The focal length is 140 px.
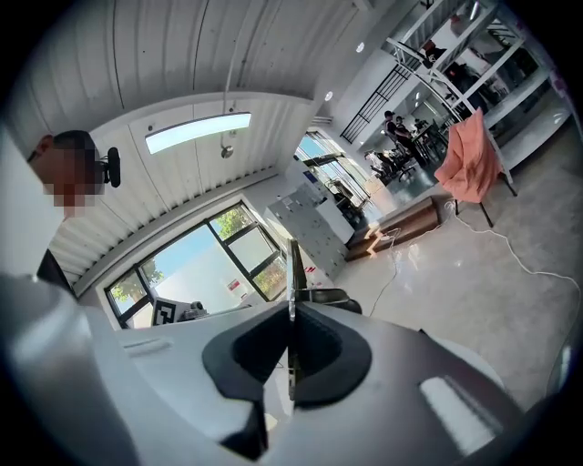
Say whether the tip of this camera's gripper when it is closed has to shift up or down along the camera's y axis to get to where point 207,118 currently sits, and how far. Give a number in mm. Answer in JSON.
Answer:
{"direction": "up", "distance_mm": 1192}

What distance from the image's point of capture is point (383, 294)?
120.5 cm

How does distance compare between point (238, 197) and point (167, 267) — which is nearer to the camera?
point (167, 267)

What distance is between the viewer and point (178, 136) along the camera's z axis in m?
0.925

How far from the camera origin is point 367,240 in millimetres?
2375

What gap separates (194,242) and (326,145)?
6671mm

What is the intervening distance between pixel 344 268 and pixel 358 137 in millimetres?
6723

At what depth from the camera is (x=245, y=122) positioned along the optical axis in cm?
134.7

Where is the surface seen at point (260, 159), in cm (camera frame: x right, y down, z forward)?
(-68.3, -160.4, 274.2)

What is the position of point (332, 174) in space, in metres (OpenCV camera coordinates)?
(1.543, -2.263, 4.904)

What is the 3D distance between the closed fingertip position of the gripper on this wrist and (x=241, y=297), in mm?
2233

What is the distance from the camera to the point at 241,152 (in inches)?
86.56

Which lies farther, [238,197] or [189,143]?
[238,197]

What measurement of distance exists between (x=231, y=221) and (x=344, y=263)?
8.157ft

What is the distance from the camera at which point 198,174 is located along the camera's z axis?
74.20 inches

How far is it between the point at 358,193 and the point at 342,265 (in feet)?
12.645

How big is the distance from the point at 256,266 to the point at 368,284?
2.018 m

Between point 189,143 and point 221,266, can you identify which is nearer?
point 189,143

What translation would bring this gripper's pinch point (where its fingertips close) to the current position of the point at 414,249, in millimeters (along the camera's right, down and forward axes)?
(1492, 146, 1236)

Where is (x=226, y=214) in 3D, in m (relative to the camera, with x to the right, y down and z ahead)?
(-1.420, -0.418, 2.821)

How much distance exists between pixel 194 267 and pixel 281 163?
3.000 meters

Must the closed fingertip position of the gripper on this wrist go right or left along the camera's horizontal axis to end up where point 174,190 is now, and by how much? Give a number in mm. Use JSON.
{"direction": "left", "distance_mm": 1857}

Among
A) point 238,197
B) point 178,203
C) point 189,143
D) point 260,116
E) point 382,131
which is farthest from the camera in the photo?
point 382,131

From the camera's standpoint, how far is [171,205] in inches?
75.42

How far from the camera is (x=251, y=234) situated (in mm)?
2889

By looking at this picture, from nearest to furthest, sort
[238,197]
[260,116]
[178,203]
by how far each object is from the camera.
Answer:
[260,116]
[178,203]
[238,197]

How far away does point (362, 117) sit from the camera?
488.0 cm
